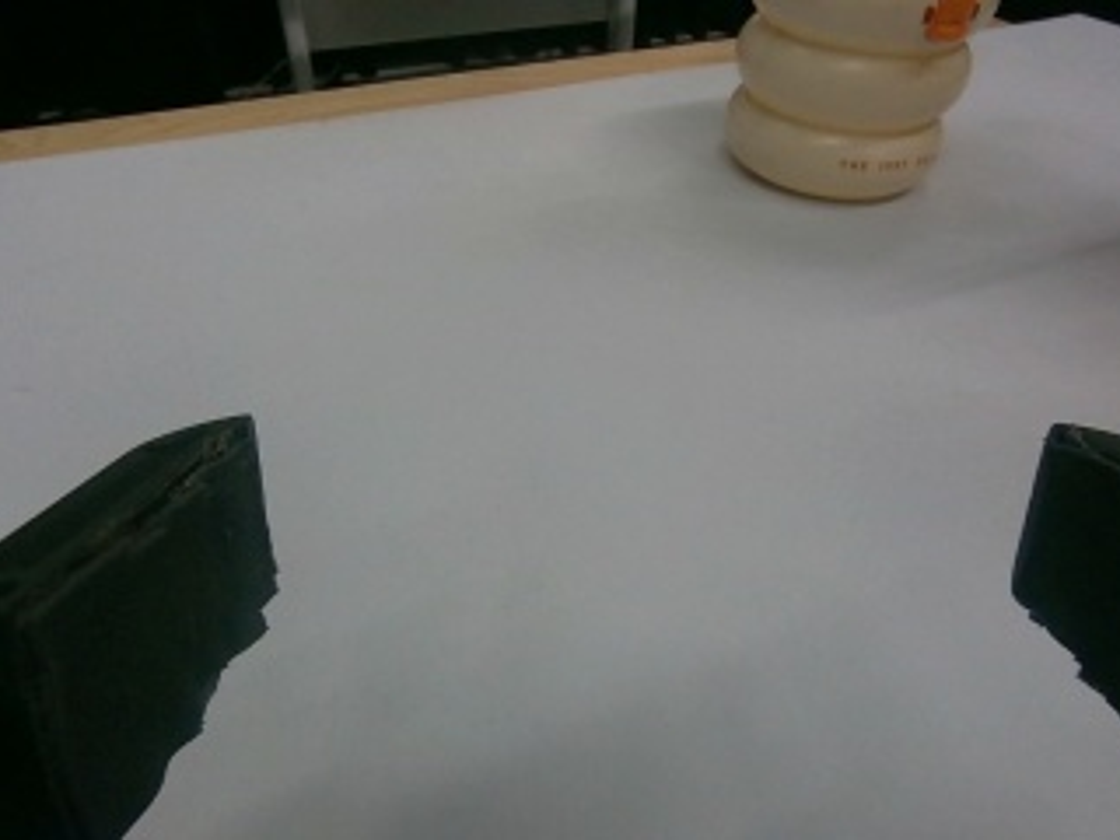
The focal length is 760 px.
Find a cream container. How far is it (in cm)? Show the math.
Location: (848, 110)
Edges: (729, 101), (953, 101)
Size in pixels = 953 - 729 = 224 px
Actual size: about 9.6 cm
Distance = focal length * actual size / size in pixels = 760 * 9.6 / 224 = 32.6 cm
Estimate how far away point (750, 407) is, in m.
0.245
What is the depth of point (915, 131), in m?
0.333
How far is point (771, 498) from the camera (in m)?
0.217
